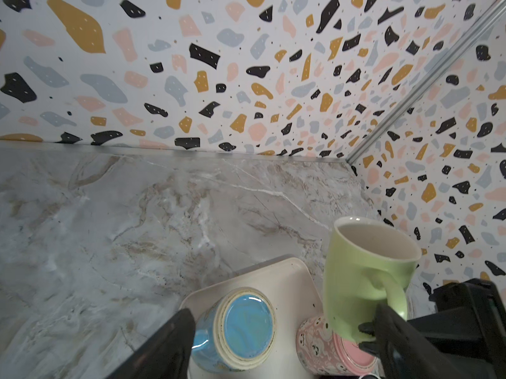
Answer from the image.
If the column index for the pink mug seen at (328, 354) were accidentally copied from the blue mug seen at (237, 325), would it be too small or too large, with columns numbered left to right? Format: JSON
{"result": "too small"}
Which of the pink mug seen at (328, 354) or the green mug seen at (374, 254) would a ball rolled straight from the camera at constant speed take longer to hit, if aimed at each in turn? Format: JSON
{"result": "the pink mug"}
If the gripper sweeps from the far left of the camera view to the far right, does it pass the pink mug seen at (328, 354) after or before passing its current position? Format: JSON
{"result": "after"}
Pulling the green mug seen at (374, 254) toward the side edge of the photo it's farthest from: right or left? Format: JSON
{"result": "left"}
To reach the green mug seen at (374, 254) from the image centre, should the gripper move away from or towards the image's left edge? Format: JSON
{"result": "away from"}
